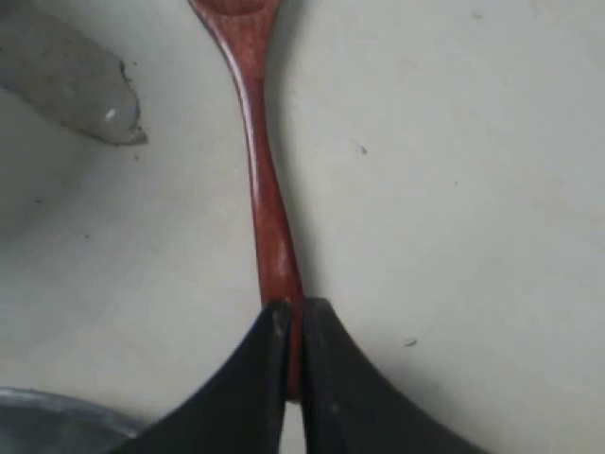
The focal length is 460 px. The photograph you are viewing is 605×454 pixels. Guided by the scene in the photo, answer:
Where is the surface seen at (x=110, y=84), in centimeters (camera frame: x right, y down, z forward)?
(-6.4, -4.1, 15.7)

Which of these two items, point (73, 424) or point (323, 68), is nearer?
point (73, 424)

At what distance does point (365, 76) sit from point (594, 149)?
9.3 cm

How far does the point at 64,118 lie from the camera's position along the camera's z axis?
153 mm

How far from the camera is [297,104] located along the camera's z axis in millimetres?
166

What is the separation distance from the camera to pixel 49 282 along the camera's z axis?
0.15m

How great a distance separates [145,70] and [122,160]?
0.03 m

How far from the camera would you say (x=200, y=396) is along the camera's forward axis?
2.90 inches

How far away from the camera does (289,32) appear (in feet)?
0.56

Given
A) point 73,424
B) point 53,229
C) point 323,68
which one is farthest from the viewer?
point 323,68

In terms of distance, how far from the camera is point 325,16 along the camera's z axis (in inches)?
6.80

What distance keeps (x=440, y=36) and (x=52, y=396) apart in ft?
0.57

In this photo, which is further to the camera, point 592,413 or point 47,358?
point 592,413

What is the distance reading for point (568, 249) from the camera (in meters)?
0.17

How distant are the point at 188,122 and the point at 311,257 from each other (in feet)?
0.20

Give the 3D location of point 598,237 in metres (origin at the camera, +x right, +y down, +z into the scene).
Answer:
(0.110, 0.011, 0.174)

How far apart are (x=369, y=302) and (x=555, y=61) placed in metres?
0.12

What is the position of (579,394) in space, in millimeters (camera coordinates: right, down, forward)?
(97, 65, 164)

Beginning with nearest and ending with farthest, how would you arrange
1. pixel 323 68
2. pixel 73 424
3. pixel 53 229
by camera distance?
pixel 73 424 < pixel 53 229 < pixel 323 68

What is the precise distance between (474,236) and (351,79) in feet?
0.24

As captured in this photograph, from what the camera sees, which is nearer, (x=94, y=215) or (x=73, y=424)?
(x=73, y=424)

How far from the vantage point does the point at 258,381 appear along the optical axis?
7.8 centimetres

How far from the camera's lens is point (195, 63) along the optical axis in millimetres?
163
